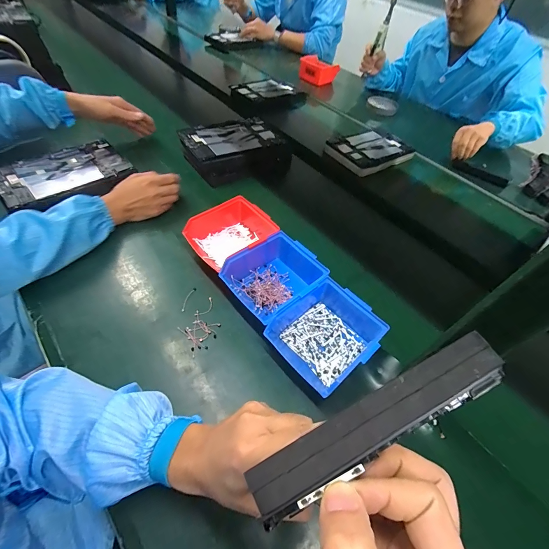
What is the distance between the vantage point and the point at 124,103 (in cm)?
67.6

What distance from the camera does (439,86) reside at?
1.09 meters

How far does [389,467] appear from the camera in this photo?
0.525 feet

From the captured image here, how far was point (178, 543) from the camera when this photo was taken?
0.31 meters

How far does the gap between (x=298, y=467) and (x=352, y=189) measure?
0.86 meters

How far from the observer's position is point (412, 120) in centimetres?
122.6

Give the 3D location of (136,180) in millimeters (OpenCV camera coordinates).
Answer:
(-262, -178, 559)

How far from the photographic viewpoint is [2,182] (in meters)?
0.57

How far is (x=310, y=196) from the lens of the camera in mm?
898

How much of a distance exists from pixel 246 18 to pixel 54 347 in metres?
1.83

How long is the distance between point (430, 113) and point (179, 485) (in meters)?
1.41

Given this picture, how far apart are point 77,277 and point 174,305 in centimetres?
18.2

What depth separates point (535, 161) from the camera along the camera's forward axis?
956 mm

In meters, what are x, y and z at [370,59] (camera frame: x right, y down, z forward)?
(0.345, -0.770, 1.058)

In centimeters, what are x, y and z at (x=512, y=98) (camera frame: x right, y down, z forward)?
(74.4, -55.0, 92.2)

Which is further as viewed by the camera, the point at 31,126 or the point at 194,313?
the point at 31,126

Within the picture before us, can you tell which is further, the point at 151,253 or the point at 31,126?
the point at 31,126

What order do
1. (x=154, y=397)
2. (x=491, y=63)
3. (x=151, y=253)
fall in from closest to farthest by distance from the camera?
(x=154, y=397)
(x=151, y=253)
(x=491, y=63)

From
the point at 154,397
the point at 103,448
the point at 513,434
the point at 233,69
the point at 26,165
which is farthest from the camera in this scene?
the point at 233,69

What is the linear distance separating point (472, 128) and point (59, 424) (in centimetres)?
109.5

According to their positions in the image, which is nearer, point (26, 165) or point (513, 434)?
point (513, 434)

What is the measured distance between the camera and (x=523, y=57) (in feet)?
2.94

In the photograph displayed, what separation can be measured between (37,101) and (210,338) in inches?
24.69
